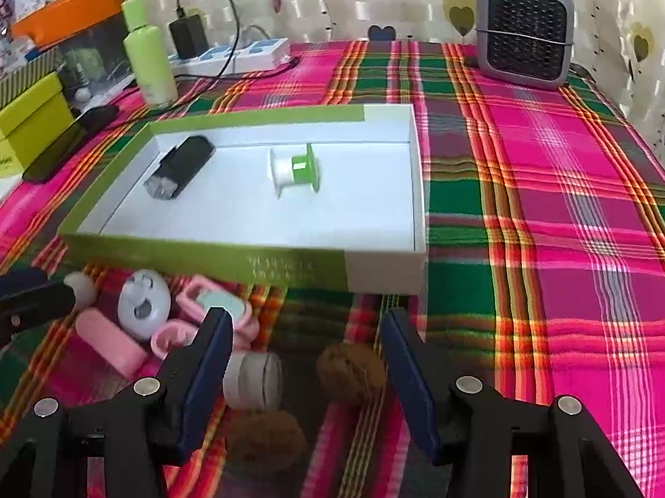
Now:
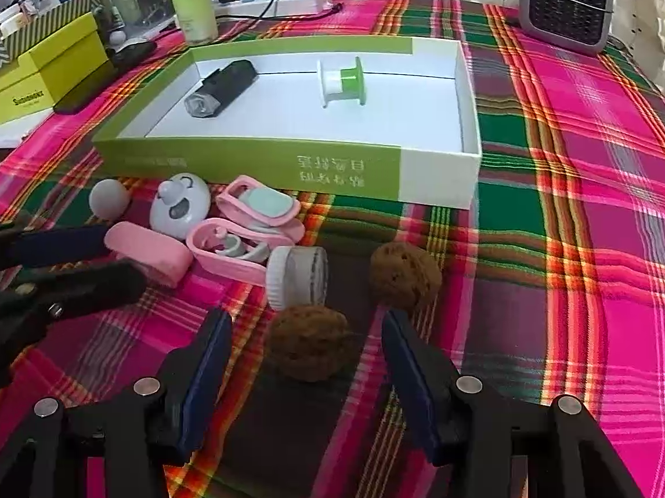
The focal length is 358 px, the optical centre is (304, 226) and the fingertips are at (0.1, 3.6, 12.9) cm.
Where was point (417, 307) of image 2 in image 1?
[364, 405]
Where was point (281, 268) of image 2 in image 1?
[235, 379]
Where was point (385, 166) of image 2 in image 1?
[332, 266]
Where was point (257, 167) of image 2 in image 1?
[212, 263]
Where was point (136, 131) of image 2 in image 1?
[96, 221]
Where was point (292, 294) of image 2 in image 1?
[247, 402]
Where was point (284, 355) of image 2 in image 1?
[242, 458]
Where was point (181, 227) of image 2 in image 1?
[146, 327]
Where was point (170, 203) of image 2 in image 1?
[134, 303]
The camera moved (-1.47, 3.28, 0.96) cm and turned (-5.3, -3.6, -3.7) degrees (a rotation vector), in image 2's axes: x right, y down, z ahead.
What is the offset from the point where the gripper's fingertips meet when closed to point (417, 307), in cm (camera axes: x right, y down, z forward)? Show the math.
Same point in image 1: (364, 405)
Lens distortion: too large to triangulate
Depth by eye ≈ 13.4 cm
Right of the camera ≈ 4.5 cm
Down from the camera ≈ 3.2 cm
From the fingertips = (right, down, depth) - fingertips = (4.5, 3.2, 13.4) - (0.1, 3.6, 12.9) = (4.4, -0.4, 0.5) cm
Between the fingers? maybe
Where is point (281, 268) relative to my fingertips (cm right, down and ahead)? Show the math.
Same point in image 1: (235, 379)
Lens distortion: too large to triangulate
Depth by eye ≈ 13.4 cm
Right of the camera = (x - centre x) · depth / focal length = (281 - 304) · 13.4 / 358 = -0.9 cm
Down from the camera = (y - centre y) · depth / focal length = (268 - 226) · 13.4 / 358 = 1.6 cm
From the fingertips = (right, down, depth) - fingertips = (-0.9, 1.6, 13.4) - (0.1, 3.6, 12.9) = (-1.0, -2.0, 0.5) cm
Between the fingers? no
